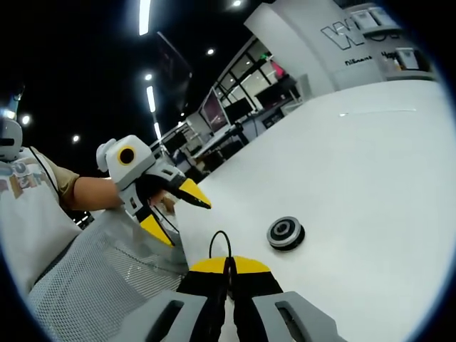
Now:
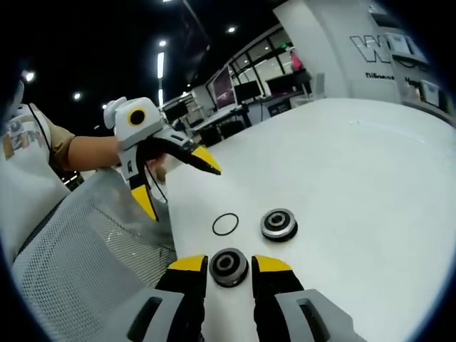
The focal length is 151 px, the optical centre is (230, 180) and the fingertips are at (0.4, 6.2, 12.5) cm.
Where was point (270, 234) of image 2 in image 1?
[277, 244]
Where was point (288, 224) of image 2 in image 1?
[293, 231]
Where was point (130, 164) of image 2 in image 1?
[132, 201]
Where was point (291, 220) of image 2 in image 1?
[296, 226]
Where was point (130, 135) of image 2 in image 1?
[123, 175]
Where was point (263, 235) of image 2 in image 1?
[271, 246]
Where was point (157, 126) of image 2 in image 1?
[148, 162]
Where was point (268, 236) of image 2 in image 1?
[276, 246]
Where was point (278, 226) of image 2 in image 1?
[284, 234]
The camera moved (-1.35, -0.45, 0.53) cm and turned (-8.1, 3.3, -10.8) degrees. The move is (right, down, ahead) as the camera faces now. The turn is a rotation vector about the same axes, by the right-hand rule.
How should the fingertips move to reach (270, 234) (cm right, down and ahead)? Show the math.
Same point in image 1: (277, 244)
Lens distortion: small
Without the rotation = (277, 244) rotated by (8.1, -3.3, 10.8) degrees = (256, 226)
Disparity in x = 256 - 270 = -14 px
Pixels from centre = 256 - 230 = 26 px
Depth = (focal length × move right - pixels from centre × move ahead) / disparity = (151 × (-1.35) - 26 × 0.53) / (-14) = (-203.85 - 13.78) / (-14) = -217.63 / (-14) = 15.5 cm
Right of the camera ≈ 4.5 cm
Down from the camera ≈ 6.0 cm
From the fingertips = (right, down, depth) - fingertips = (4.5, 6.0, 15.5) - (0.4, 6.2, 12.5) = (4.1, -0.2, 3.0) cm
If I closed now, would that point be between the fingertips? no
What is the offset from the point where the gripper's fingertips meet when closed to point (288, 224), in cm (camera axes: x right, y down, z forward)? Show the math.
Same point in image 1: (293, 231)
Lens distortion: small
Without the rotation = (293, 231) rotated by (8.1, -3.3, 10.8) degrees = (273, 217)
Disparity in x = 273 - 288 = -15 px
Pixels from centre = 273 - 230 = 43 px
Depth = (focal length × move right - pixels from centre × move ahead) / disparity = (151 × (-1.35) - 43 × 0.53) / (-15) = (-203.85 - 22.79) / (-15) = -226.64 / (-15) = 15.1 cm
Right of the camera ≈ 6.3 cm
Down from the camera ≈ 4.8 cm
From the fingertips = (right, down, depth) - fingertips = (6.3, 4.8, 15.1) - (0.4, 6.2, 12.5) = (5.9, -1.4, 2.6) cm
If I closed now, would that point be between the fingertips? no
